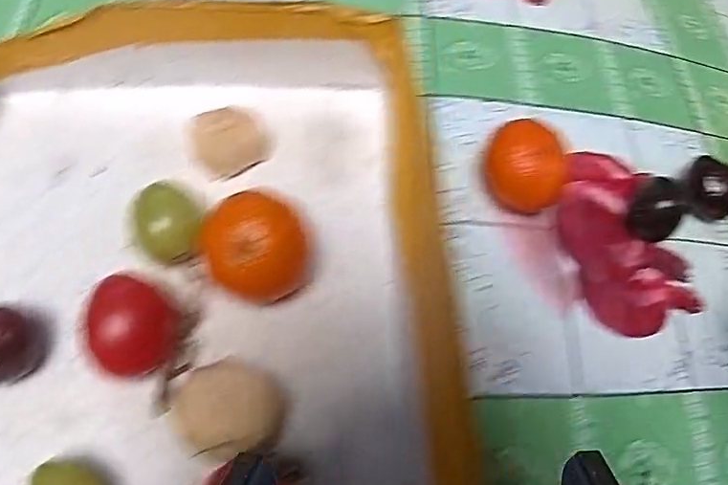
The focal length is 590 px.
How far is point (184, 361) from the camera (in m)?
0.180
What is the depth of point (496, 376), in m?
0.199
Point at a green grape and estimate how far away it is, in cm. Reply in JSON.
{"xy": [167, 220], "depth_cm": 17.6}
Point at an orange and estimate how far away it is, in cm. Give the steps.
Location: (253, 233)
Edge pixels: (237, 192), (273, 301)
Span in the image = sqrt((273 - 237)^2 + (301 - 192)^2) = 115 px
True span: about 3.6 cm
Depth = focal length * true span / span in the image = 590 * 3.6 / 115 = 18.5 cm
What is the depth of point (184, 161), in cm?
21.0
